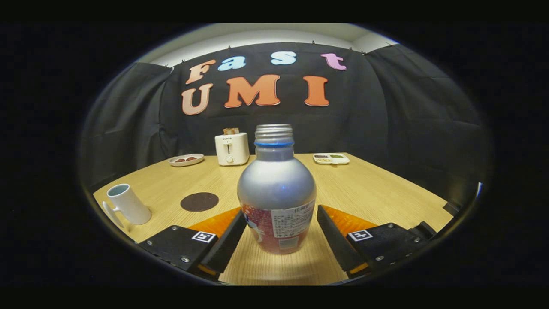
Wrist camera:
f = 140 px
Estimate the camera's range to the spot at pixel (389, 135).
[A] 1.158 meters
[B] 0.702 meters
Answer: B
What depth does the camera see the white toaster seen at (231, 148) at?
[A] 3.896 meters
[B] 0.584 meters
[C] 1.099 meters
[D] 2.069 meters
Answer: B
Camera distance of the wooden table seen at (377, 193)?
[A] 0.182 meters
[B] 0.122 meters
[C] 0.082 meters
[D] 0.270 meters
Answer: D
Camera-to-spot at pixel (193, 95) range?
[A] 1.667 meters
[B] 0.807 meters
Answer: B
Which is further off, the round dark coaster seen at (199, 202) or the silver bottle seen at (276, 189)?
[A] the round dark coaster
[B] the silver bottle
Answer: A
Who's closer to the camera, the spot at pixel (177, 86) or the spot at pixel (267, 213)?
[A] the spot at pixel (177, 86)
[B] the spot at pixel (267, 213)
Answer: B
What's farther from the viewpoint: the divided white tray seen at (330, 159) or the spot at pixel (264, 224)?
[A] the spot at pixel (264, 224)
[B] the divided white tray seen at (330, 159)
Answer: B
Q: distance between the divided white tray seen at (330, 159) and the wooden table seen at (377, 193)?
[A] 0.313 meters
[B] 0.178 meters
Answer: A
